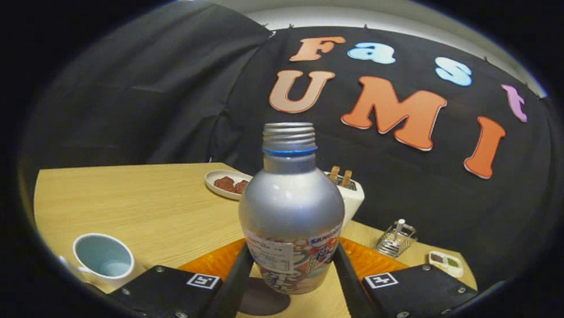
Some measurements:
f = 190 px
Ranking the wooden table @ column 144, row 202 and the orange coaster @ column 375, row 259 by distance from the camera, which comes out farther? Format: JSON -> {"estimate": "wooden table"}
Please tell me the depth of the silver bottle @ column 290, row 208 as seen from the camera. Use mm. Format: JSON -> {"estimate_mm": 88}
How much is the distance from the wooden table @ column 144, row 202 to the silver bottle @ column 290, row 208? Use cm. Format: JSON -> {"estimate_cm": 38.4}
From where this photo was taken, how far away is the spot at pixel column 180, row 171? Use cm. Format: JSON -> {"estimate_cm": 58.1}
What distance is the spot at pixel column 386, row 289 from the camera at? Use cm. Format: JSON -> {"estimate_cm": 5.6}
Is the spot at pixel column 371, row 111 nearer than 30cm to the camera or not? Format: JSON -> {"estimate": false}
